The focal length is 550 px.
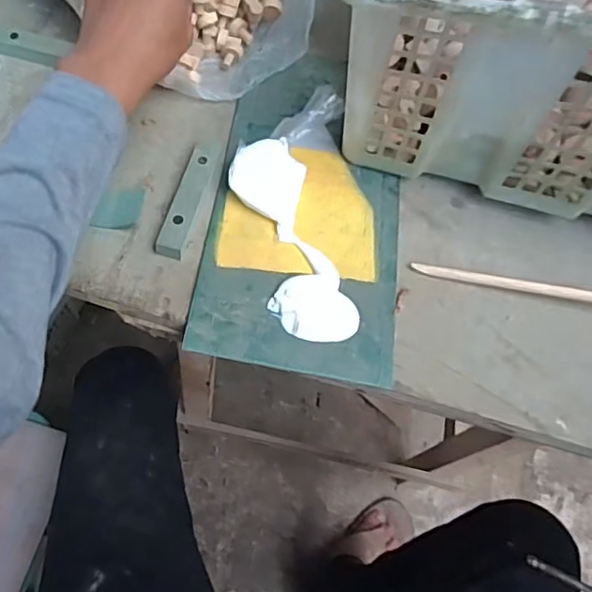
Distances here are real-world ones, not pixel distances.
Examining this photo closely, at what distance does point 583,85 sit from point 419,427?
86.6 centimetres

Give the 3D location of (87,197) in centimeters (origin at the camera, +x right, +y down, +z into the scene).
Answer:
(-13.6, -6.4, 33.9)

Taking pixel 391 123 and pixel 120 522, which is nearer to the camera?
pixel 391 123

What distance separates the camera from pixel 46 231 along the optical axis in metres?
0.31

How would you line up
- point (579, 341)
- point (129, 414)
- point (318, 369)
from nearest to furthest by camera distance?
1. point (318, 369)
2. point (579, 341)
3. point (129, 414)

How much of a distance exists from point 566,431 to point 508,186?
17.8cm

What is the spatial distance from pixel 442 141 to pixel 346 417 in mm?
824

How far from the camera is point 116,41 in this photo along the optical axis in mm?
336

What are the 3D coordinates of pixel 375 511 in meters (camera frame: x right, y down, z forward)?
(0.140, 0.405, 1.102)

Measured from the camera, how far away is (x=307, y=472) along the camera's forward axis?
1.12 m

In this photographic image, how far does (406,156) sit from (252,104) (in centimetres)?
14.0

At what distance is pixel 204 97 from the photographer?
0.48 meters

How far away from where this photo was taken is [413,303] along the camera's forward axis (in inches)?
16.80

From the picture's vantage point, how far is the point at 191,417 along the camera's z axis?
36.79 inches

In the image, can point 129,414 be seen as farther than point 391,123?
Yes

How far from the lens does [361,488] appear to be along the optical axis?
44.58 inches

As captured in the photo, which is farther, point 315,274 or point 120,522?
point 120,522

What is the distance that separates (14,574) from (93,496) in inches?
11.16

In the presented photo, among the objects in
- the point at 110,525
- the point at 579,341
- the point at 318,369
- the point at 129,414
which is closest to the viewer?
the point at 318,369

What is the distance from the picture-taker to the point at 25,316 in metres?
0.31

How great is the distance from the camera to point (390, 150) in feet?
1.47

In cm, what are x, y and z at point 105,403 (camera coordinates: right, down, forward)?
(-21.6, 12.1, 59.9)
